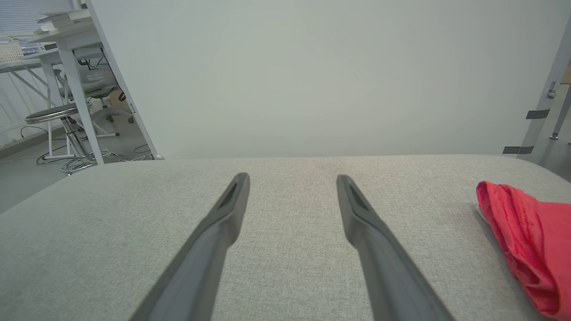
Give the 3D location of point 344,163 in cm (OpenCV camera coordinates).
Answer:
(11.6, 0.6, 42.0)

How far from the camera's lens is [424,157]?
41.6 centimetres

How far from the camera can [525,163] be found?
37.3 cm

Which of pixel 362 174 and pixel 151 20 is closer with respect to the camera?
pixel 362 174

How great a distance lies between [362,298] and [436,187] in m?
0.21

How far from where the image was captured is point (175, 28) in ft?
2.00

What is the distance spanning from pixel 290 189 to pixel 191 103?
54.4 cm

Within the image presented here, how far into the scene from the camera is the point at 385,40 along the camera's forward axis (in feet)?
1.60

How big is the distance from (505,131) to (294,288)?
637 mm

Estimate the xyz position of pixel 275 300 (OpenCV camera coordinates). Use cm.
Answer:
(-0.8, 13.1, 20.3)

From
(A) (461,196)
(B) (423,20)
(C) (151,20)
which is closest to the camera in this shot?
(A) (461,196)

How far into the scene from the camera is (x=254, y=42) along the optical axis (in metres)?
0.57

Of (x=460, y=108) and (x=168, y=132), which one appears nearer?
(x=460, y=108)

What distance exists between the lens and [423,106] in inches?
21.04

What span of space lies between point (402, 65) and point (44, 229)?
0.77 metres

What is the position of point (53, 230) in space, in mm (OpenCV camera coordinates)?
(-373, 113, 336)

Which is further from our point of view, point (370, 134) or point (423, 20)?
point (370, 134)

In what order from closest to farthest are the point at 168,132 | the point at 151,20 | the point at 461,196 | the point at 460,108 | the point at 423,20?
1. the point at 461,196
2. the point at 423,20
3. the point at 460,108
4. the point at 151,20
5. the point at 168,132

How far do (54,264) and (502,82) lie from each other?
87.3 centimetres

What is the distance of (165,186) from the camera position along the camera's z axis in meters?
0.41

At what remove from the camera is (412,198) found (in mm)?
303

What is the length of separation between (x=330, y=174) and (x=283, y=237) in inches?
6.31

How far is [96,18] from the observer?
66.5 cm
